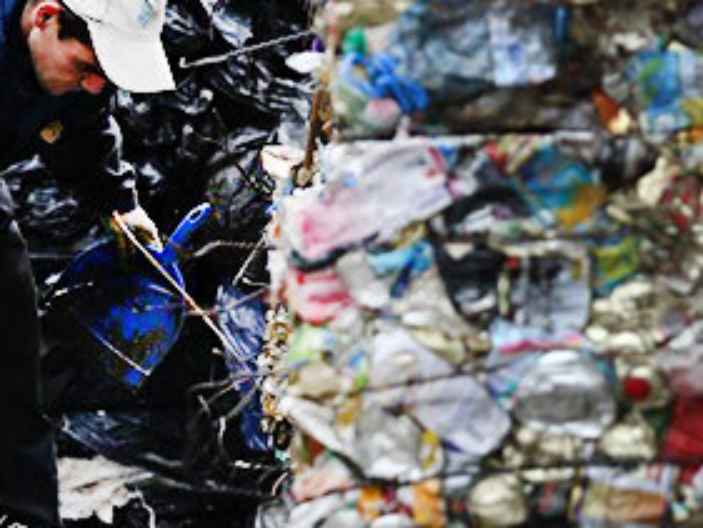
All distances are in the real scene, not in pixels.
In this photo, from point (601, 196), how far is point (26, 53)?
11.8ft

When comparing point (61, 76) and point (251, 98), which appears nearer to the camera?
point (61, 76)

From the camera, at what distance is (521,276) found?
5702 mm

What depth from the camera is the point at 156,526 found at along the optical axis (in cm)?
1169

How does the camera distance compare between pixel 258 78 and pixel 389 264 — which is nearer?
pixel 389 264

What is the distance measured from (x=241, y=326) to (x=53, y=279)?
51.9 inches

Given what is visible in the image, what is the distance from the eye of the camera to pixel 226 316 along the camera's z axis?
35.9 ft

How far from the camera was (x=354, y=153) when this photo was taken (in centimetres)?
572

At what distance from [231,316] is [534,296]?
17.3 ft

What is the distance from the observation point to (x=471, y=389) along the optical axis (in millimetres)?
5674

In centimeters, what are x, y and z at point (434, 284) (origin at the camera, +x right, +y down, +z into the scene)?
(10, 2, 571)

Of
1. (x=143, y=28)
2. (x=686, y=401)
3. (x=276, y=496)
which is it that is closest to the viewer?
(x=686, y=401)

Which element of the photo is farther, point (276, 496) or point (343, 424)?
point (276, 496)

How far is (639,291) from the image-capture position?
569cm

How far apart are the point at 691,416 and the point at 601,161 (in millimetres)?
330

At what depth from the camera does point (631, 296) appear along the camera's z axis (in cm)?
569

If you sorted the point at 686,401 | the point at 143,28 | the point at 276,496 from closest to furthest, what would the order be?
1. the point at 686,401
2. the point at 143,28
3. the point at 276,496

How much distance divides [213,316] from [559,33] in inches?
210

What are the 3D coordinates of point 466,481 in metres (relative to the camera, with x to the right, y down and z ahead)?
(0.14, 0.26, 5.66)

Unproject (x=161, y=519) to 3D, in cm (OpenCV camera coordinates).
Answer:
(-48, 64, 1169)

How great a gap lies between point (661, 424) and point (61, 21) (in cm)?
348

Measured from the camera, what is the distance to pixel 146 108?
12491 mm

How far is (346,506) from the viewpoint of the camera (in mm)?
5709
